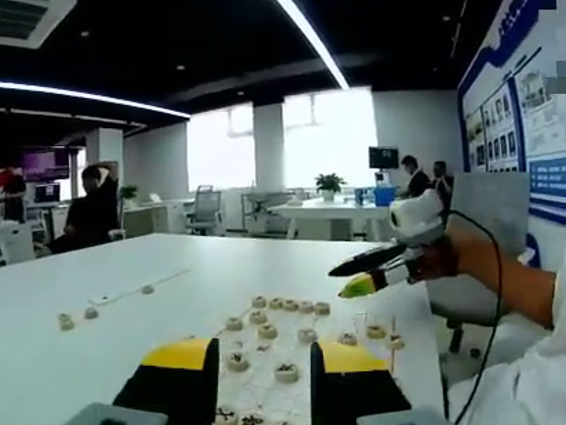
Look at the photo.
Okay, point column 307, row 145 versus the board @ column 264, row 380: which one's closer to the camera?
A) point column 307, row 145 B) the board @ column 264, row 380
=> B)
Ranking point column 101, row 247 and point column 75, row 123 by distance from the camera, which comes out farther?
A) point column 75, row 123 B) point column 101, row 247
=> A)
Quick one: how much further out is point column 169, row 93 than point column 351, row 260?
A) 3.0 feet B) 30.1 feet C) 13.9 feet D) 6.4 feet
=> C)
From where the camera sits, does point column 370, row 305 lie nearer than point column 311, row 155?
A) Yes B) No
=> A)
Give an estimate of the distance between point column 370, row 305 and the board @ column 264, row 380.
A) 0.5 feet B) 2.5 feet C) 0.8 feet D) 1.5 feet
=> C)
